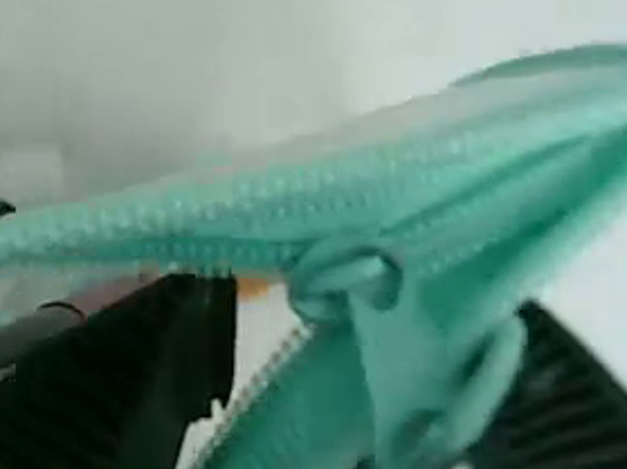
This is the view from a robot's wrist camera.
If you measured straight from the spot at pixel (398,14) to the spot at pixel (565,425) with a ruler, what would you get? Answer: My estimate is 20.0 cm.
Distance from camera to the spot at pixel (459,371): does it exceed 30 cm? Answer yes or no. Answer: No.
Which is the closer of the two, the spot at pixel (398,14) or the spot at pixel (565,425)? Answer: It's the spot at pixel (565,425).
More than 44 cm between the camera and the spot at pixel (88,106)? Answer yes or no. Answer: No.
Give me the depth of the spot at pixel (88,387). Answer: It's about 10.8 cm away.
